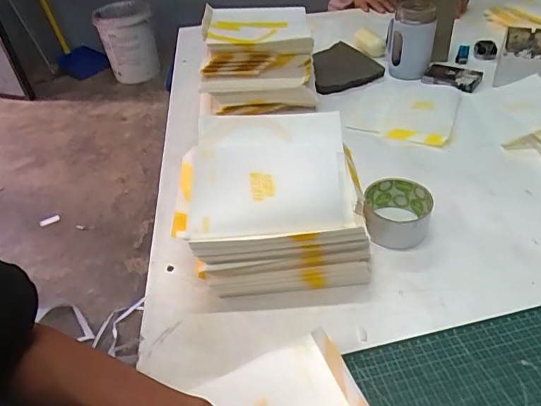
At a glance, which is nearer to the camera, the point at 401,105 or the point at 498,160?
the point at 498,160

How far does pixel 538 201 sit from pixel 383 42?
573mm

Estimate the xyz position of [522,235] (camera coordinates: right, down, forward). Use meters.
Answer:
(0.304, 0.039, 0.528)

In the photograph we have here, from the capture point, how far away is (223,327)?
471 mm

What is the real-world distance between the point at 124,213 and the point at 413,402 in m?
1.526

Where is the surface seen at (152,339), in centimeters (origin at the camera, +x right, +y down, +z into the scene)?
(-12.6, 14.4, 46.6)

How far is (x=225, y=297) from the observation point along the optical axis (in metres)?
0.500

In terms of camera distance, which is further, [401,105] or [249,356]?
[401,105]

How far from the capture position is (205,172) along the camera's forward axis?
1.591 feet

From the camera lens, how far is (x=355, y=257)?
0.476 meters

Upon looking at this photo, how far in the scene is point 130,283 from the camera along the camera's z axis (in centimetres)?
144.2

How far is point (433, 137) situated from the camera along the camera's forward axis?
2.312ft

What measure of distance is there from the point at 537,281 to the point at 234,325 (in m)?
0.335

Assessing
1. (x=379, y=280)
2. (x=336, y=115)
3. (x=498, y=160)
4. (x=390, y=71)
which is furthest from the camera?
(x=390, y=71)

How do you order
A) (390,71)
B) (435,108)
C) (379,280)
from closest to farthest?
(379,280) < (435,108) < (390,71)

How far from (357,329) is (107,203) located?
158.9 cm

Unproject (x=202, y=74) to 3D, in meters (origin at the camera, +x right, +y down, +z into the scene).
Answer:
(-0.128, -0.240, 0.821)

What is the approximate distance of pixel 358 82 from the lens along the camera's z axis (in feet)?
3.042

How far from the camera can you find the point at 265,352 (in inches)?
17.11

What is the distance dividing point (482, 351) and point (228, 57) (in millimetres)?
624

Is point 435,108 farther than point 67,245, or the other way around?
point 67,245

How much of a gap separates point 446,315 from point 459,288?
0.044m

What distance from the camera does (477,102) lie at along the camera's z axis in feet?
2.590
